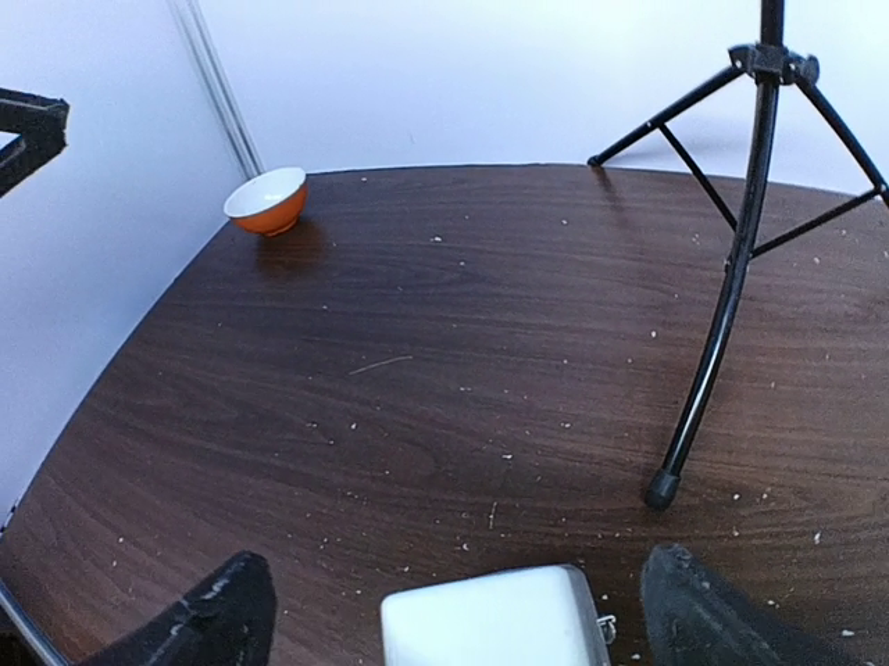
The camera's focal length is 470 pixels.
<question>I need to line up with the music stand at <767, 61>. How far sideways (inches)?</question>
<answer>Right: 8.7 inches.</answer>
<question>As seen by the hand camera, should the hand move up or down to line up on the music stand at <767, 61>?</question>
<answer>Up.</answer>
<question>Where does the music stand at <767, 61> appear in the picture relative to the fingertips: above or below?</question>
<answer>Above.</answer>
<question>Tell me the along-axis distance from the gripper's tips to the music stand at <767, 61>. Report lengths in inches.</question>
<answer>9.2 inches.</answer>
